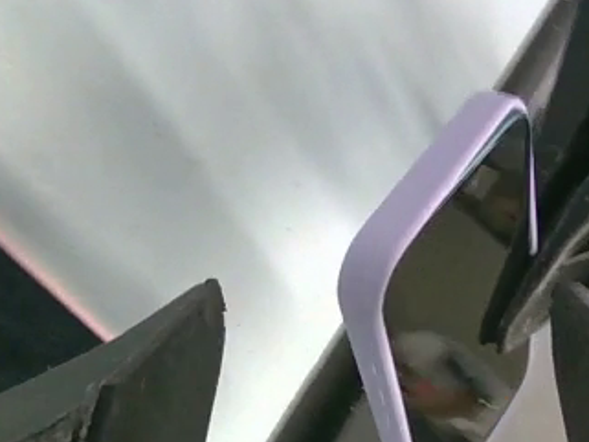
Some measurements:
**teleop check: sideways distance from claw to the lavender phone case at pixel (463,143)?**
19 mm to the right

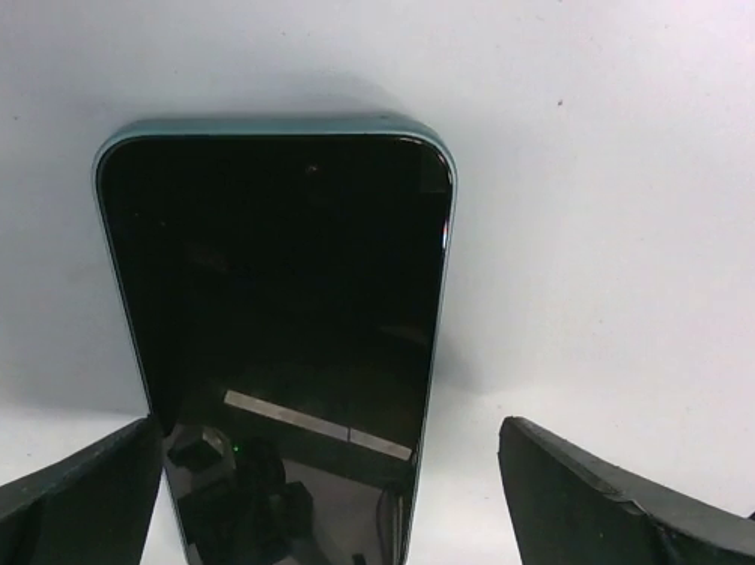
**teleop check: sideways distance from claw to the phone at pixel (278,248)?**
10 mm to the left

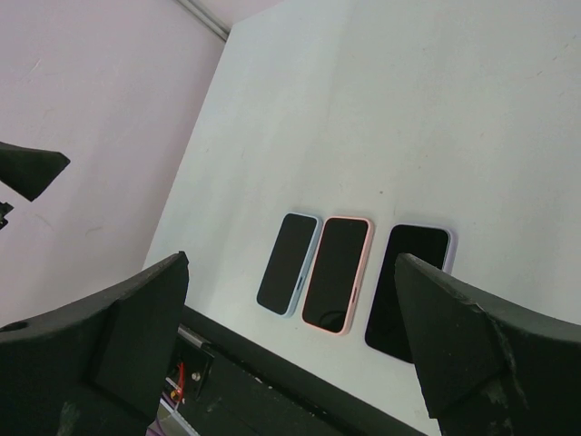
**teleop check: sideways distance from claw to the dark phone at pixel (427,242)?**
148 mm to the right

